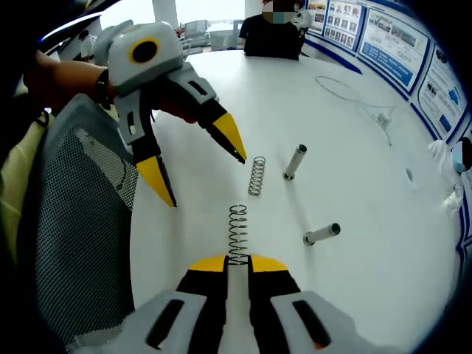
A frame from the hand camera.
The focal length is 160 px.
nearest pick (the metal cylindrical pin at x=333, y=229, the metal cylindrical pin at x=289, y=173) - the metal cylindrical pin at x=333, y=229
